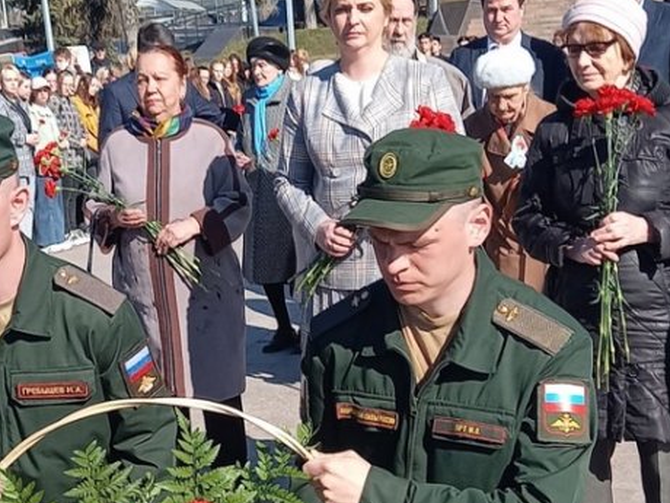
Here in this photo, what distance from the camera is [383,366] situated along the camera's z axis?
299 cm

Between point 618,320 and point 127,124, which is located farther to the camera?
point 127,124

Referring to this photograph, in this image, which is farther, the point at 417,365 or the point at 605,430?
the point at 605,430

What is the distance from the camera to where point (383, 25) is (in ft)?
16.2

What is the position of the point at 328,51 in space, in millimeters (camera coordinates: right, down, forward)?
(-231, -6454, 44341)

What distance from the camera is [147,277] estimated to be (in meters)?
5.16

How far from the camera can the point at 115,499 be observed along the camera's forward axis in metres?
2.43

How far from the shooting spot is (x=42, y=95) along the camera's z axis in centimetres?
1378

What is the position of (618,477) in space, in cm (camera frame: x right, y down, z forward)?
(116, 92, 564)

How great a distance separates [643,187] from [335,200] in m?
1.21

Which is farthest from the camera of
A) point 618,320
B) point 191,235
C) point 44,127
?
point 44,127

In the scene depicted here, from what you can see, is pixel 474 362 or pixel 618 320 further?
pixel 618 320

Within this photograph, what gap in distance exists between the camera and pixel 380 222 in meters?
2.75

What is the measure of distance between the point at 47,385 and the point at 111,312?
0.74 feet

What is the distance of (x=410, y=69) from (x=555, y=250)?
104 centimetres

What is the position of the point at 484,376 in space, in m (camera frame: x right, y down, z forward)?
(0.31, 0.26, 2.88)

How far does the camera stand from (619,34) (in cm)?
428

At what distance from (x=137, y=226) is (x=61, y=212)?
8.97 m

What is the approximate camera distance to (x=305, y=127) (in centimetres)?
501

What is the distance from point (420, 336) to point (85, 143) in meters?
11.5

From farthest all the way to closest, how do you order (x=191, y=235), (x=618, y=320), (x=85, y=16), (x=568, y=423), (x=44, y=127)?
(x=85, y=16) → (x=44, y=127) → (x=191, y=235) → (x=618, y=320) → (x=568, y=423)

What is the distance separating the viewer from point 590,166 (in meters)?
4.22

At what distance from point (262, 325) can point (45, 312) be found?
6204 millimetres
